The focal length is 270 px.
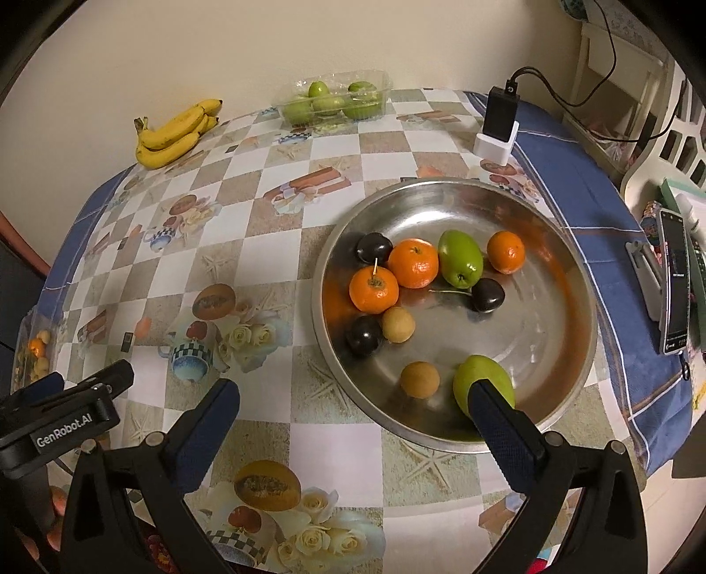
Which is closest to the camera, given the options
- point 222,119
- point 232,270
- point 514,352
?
point 514,352

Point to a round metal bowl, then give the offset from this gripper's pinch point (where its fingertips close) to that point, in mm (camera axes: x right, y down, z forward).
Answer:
(569, 247), offset (195, -87, 52)

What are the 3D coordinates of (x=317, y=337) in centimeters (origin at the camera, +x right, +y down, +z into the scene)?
(-2.3, 2.2, 17.8)

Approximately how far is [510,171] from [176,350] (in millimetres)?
436

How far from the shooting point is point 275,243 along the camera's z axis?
262 millimetres

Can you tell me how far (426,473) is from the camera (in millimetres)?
153

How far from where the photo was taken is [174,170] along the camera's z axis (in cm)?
38.5

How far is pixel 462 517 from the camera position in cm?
13.0

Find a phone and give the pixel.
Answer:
(673, 282)

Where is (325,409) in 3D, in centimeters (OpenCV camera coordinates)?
(-1.9, 7.7, 18.6)

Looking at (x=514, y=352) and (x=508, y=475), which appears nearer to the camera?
(x=508, y=475)

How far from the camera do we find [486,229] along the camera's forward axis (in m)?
0.235

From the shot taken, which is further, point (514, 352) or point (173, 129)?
point (173, 129)

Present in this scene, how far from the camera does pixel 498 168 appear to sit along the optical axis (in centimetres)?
27.9

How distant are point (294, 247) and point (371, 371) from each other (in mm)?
142

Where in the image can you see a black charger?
(498, 115)

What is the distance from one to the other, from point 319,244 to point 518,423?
22.4cm

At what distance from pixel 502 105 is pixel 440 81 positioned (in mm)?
271

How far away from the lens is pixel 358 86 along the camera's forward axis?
0.361m

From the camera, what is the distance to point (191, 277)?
0.852ft
